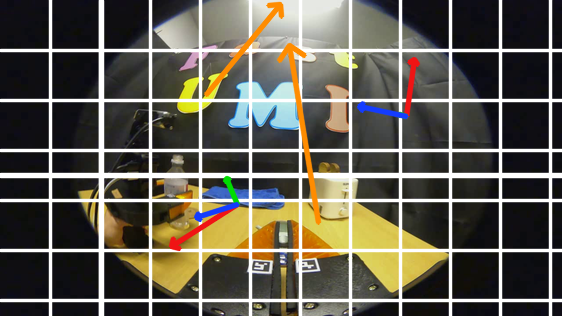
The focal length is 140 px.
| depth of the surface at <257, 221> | 40.7 cm. |
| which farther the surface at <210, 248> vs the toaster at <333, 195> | The toaster at <333, 195>. |
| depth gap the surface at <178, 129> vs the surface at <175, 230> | 38.2 cm. |
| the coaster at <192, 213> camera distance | 36.5 cm. |
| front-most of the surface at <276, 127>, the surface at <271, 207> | The surface at <271, 207>. |
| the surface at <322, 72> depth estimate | 66.3 cm. |
